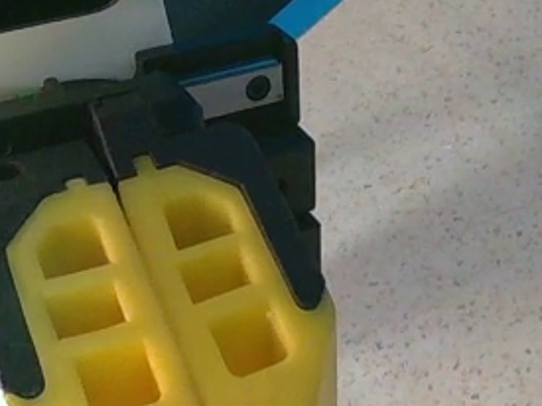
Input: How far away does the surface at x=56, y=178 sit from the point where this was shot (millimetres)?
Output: 131 mm.
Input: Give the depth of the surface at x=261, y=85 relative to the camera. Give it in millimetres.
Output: 170 mm.
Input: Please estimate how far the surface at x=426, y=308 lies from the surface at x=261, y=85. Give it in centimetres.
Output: 30.2 cm.
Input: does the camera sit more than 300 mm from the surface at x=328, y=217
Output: Yes.
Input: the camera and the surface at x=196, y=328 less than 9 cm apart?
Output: No.
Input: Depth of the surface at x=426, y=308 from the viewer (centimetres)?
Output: 44.4 cm.
